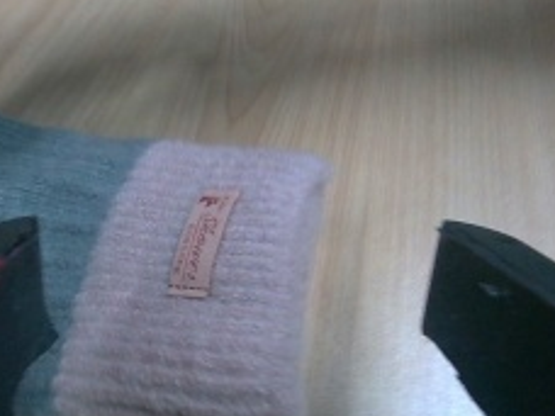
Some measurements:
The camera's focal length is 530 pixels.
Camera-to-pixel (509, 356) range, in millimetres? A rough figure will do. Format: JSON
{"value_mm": 83}
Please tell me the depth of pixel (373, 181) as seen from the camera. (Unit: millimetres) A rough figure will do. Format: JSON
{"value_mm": 186}
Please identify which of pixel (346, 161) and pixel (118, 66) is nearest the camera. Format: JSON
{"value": "pixel (346, 161)"}
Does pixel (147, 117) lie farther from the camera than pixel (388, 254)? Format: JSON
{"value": true}
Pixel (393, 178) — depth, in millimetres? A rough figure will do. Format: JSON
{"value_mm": 187}
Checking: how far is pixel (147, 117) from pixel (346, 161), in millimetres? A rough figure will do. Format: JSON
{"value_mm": 78}
